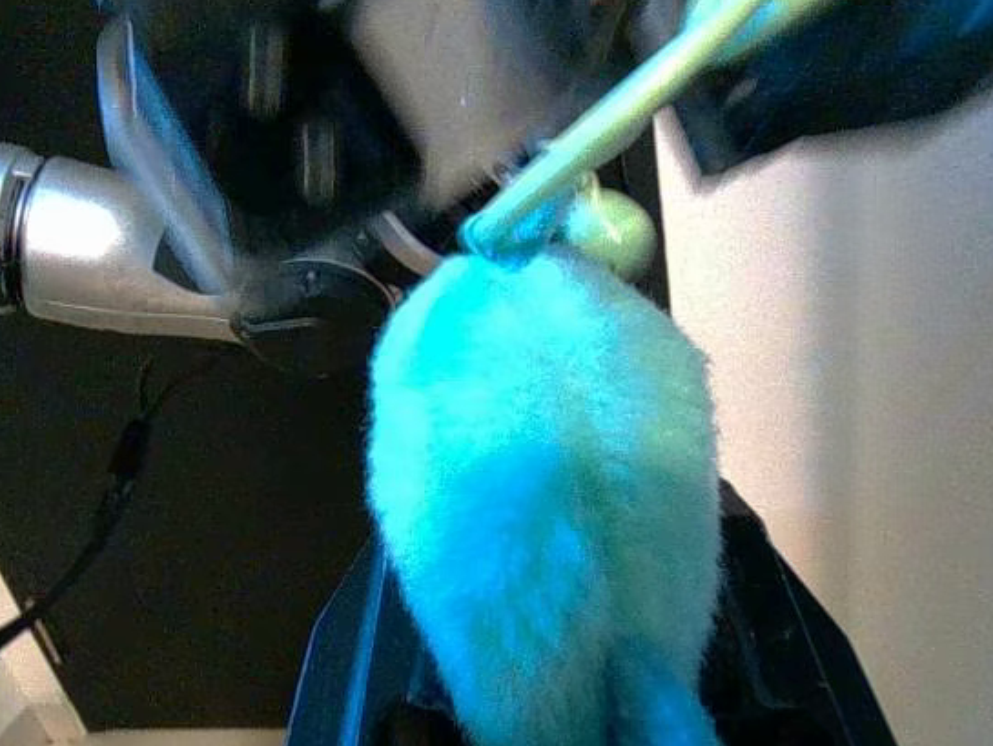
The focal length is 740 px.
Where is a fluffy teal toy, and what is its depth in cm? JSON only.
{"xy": [545, 475], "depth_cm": 6.5}
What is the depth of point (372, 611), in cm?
7.3
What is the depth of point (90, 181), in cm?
25.5
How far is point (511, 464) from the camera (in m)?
0.065
